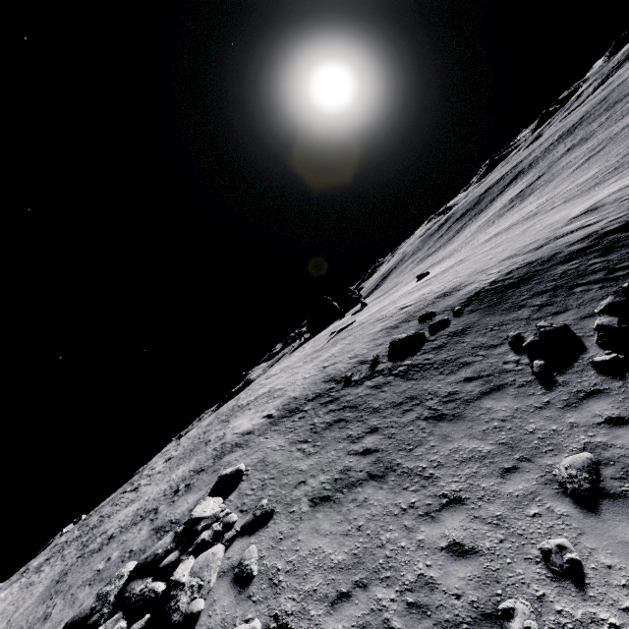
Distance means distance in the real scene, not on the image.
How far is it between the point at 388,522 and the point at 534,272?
13871 millimetres

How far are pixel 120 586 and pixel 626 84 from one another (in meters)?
93.3

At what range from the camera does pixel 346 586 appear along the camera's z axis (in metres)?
6.15

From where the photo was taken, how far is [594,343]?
8.79 metres

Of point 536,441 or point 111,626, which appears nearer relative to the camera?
point 536,441

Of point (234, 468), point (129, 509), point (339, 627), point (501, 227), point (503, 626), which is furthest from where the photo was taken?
point (501, 227)

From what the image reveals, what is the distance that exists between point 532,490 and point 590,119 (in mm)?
79180

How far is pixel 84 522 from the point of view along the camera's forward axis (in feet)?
80.0

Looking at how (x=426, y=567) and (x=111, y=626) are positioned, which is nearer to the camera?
(x=426, y=567)

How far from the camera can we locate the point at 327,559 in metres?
6.92

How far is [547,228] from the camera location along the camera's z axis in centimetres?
2083

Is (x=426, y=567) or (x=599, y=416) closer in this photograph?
(x=426, y=567)

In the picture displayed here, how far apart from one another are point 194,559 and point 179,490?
7.67m

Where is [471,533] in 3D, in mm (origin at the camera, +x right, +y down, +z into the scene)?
(2928, 4085, 5875)

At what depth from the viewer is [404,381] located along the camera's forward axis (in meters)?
12.8

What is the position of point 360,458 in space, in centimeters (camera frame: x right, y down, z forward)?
(141, 444, 970)

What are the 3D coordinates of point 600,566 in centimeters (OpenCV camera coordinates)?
(409, 361, 450)

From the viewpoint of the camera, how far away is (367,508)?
304 inches

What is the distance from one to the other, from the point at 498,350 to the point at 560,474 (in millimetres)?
5733

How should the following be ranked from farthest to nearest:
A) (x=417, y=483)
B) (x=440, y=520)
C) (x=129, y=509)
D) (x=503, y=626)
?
(x=129, y=509) > (x=417, y=483) > (x=440, y=520) > (x=503, y=626)

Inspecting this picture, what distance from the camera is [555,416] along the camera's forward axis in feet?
24.0

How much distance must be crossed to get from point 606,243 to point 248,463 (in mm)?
18135

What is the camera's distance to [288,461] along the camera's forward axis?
1175 centimetres
